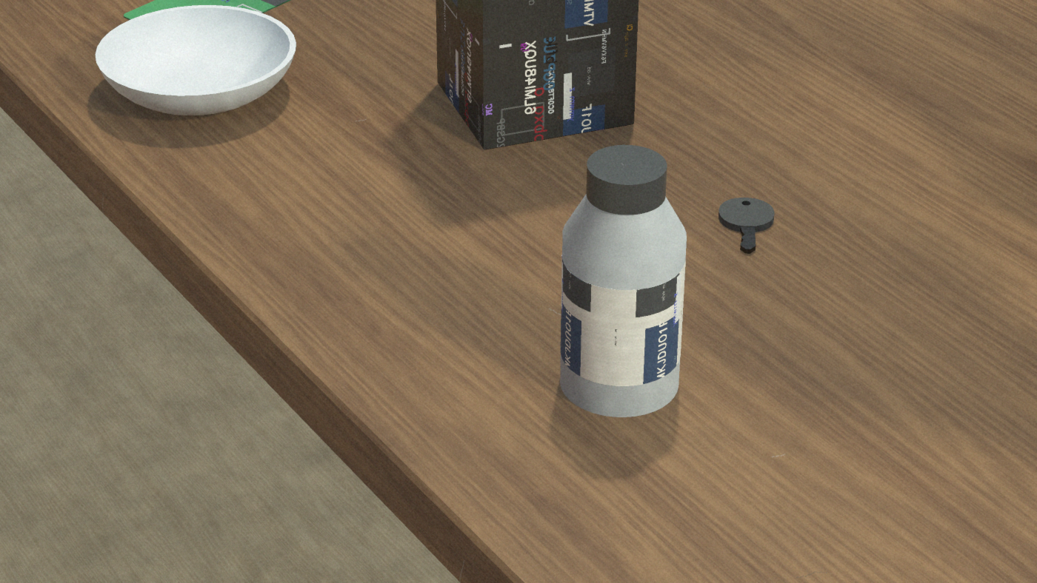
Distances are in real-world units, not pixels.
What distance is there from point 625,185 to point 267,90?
0.973 ft

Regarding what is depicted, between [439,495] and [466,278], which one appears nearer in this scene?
[439,495]

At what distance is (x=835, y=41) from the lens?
1107 mm

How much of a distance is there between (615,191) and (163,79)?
35.1 centimetres

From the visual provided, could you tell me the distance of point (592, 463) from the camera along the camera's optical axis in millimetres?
811

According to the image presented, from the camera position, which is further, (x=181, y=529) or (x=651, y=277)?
(x=181, y=529)

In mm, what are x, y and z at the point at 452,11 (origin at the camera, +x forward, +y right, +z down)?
(1016, -31, -133)

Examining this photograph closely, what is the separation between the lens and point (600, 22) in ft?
3.263

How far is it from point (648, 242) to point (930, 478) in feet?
0.454

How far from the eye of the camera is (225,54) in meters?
1.080

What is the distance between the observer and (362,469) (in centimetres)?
84.2

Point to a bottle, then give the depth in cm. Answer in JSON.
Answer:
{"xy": [622, 287], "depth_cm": 80.2}

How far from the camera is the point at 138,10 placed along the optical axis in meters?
1.133

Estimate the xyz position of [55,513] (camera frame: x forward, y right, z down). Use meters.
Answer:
(1.848, -0.400, 0.192)

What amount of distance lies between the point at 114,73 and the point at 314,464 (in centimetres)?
90.0

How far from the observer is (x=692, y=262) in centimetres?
92.9

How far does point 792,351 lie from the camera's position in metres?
0.873
